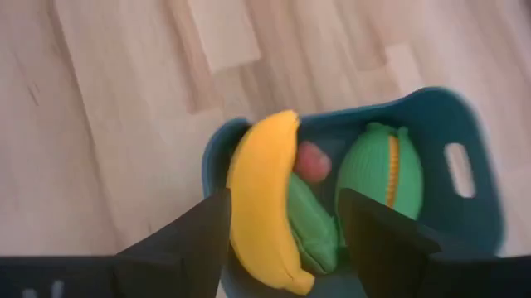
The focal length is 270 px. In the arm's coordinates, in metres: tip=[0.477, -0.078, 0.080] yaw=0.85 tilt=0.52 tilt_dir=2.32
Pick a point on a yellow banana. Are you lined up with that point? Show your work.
Yellow banana: at (262, 198)
Spot straight below the gripper: (282, 195)
Error right in the picture ≈ -0.010 m
Error up in the picture ≈ -0.001 m
Picture right, in the arm's axes = (cos(yaw), sin(yaw)) = (cos(0.85), sin(0.85)) = (0.660, 0.751)
Picture up, in the arm's axes = (-sin(yaw), cos(yaw)) = (-0.751, 0.660)
Move = error right * picture right + error up * picture up = -0.010 * (0.660, 0.751) + (-0.001) * (-0.751, 0.660) = (-0.006, -0.008) m
Goal = tip + move = (0.477, -0.078) + (-0.006, -0.008) = (0.471, -0.086) m
Length of the move = sqrt((-0.006)^2 + (-0.008)^2) = 0.010 m
Lined up (within 0.02 m)? 0.010 < 0.02, so yes
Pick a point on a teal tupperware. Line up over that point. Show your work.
Teal tupperware: at (452, 108)
Spot straight below the gripper: (282, 195)
Error right in the picture ≈ 0.110 m
Error up in the picture ≈ 0.053 m
Picture right, in the arm's axes = (cos(yaw), sin(yaw)) = (cos(0.85), sin(0.85)) = (0.660, 0.751)
Picture up, in the arm's axes = (-sin(yaw), cos(yaw)) = (-0.751, 0.660)
Move = error right * picture right + error up * picture up = 0.110 * (0.660, 0.751) + 0.053 * (-0.751, 0.660) = (0.033, 0.118) m
Goal = tip + move = (0.477, -0.078) + (0.033, 0.118) = (0.510, 0.040) m
Length of the move = sqrt(0.033^2 + 0.118^2) = 0.123 m
Lined up before the move (within 0.02 m)? 0.123 >= 0.02, so no
